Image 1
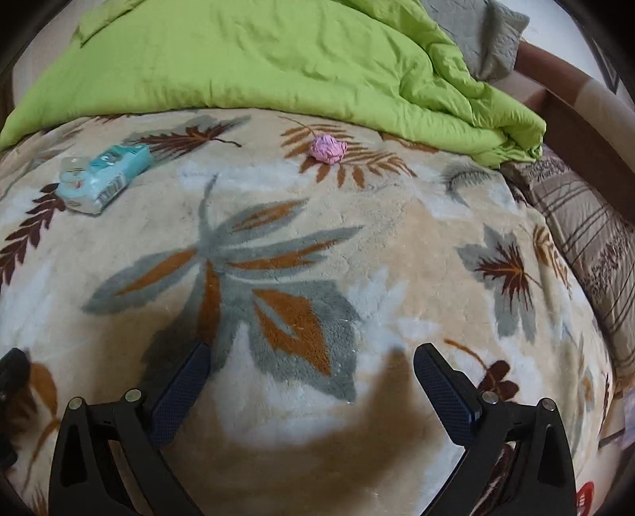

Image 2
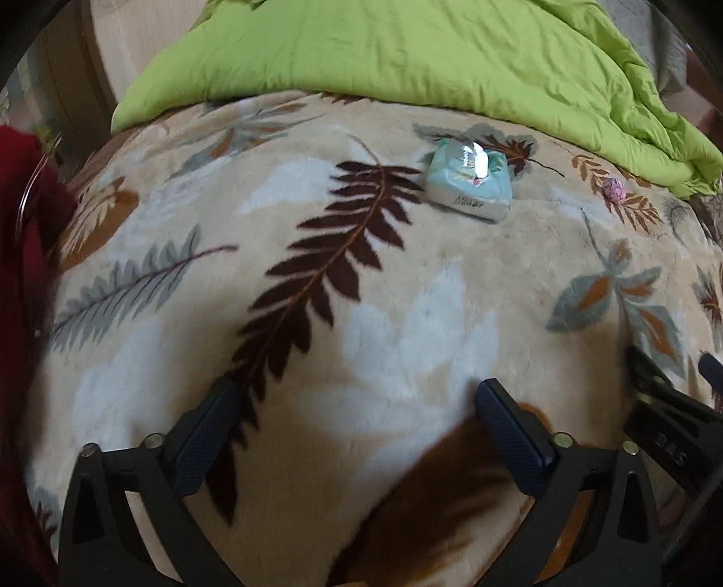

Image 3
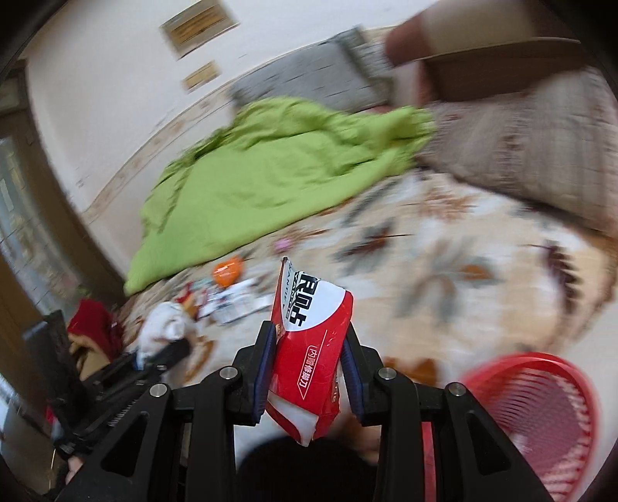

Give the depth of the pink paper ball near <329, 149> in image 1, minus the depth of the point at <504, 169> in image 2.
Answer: 4.4 cm
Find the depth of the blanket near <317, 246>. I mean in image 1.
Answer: 14.5 cm
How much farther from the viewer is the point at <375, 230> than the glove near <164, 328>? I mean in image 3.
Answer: 29.6 cm
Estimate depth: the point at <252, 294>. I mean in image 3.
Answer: 42.2 cm
